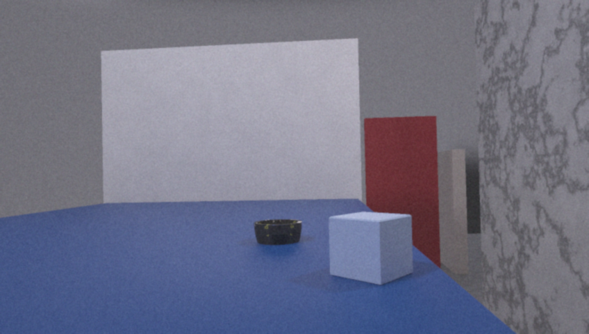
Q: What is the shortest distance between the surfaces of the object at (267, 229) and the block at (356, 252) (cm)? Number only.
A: 12
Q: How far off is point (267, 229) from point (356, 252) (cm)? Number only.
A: 17
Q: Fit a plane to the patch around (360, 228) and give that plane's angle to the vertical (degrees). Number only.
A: 0
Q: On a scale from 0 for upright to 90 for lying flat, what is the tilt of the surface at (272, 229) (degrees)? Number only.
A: 4
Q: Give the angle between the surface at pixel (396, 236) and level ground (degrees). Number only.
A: 90
